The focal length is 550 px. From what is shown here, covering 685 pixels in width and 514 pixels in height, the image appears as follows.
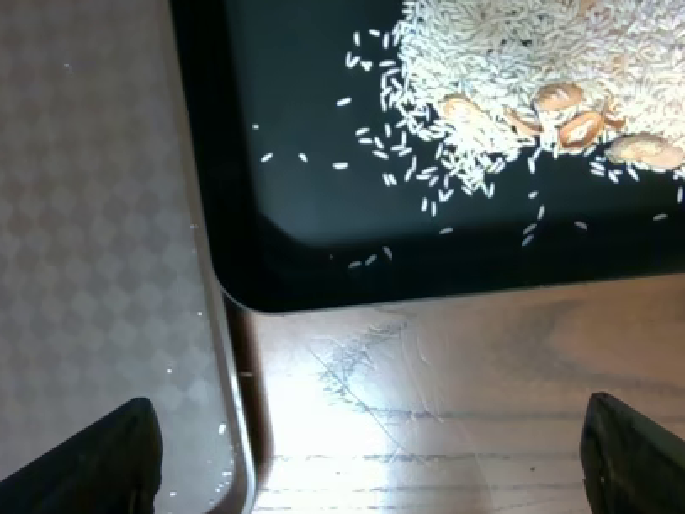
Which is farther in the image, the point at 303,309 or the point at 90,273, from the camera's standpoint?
the point at 90,273

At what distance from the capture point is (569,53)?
0.738 ft

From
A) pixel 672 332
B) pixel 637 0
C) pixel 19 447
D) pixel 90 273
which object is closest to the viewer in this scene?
pixel 637 0

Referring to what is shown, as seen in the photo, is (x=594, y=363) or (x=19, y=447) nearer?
(x=594, y=363)

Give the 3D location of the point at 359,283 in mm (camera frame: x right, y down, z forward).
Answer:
(8, 12, 252)

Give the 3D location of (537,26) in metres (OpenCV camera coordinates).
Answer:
(0.083, -0.098, 0.226)

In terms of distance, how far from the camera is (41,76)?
0.864 ft

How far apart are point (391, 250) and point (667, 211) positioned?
12.2 cm

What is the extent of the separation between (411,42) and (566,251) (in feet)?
0.377

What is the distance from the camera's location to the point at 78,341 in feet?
0.928

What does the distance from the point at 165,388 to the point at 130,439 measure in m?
0.204

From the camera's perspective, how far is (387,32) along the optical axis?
0.777 ft

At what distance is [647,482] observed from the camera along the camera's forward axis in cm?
7.0

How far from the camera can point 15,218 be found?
27.7 cm

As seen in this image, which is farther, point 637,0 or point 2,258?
point 2,258

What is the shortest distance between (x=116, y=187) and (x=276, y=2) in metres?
0.116

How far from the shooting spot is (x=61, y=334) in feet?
0.931

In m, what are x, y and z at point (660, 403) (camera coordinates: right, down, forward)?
(0.148, 0.068, 0.249)

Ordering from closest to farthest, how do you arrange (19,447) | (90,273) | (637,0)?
(637,0) < (90,273) < (19,447)

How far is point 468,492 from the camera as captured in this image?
0.886 ft

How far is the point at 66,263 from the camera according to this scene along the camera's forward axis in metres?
0.277

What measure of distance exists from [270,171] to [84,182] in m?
0.093

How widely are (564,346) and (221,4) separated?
22.2 cm
